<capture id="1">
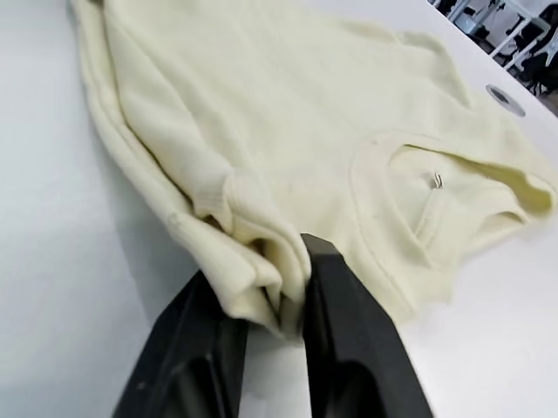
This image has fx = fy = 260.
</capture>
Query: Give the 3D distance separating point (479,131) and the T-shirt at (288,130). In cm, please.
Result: about 18.6cm
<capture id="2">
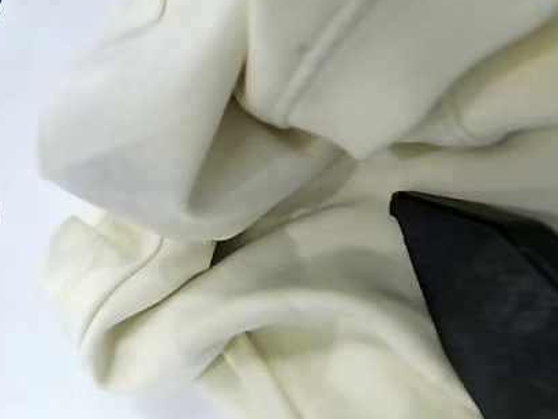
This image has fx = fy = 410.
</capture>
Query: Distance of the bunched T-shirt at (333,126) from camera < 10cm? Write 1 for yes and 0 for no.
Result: 1
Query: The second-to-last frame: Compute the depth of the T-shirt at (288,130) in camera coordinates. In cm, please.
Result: about 14.3cm
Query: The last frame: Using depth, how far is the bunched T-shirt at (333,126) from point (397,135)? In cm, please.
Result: about 1.1cm
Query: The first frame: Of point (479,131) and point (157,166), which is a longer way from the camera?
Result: point (479,131)
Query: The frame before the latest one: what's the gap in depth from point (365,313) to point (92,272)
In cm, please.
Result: about 3.0cm
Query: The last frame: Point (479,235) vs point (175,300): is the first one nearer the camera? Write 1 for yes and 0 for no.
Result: 1
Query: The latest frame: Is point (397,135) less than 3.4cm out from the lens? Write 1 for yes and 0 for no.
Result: 0
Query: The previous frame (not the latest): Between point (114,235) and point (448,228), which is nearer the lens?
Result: point (114,235)
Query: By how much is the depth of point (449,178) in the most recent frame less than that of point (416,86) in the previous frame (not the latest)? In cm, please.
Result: 15.7cm
